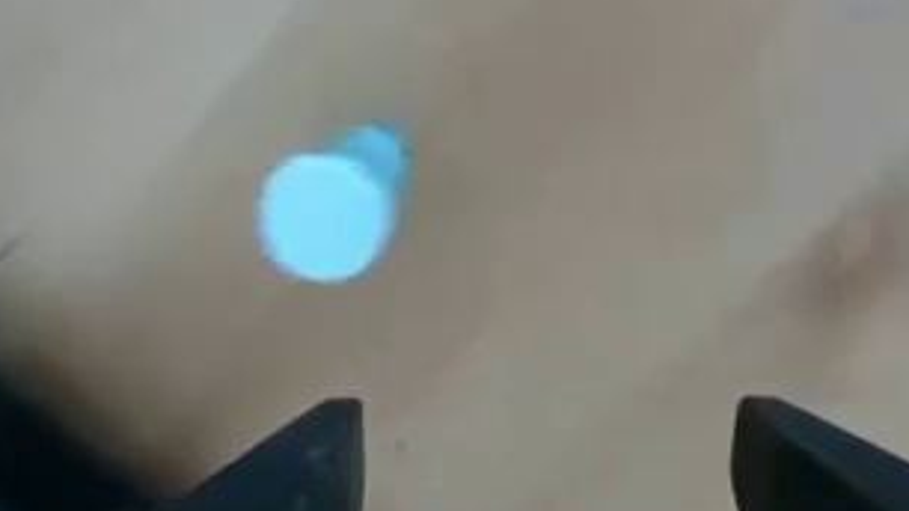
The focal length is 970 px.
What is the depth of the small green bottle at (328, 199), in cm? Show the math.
Physical size ≈ 2.9 cm
Opposite edges: (262, 187), (399, 213)
Size in pixels = √((399 − 262)² + (213 − 187)²) = 139 px
Distance = focal length × physical size ÷ size in pixels = 970 × 2.9 ÷ 139 = 20.2 cm
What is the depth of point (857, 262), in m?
0.261
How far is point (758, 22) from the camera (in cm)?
24.2
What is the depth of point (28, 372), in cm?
28.6
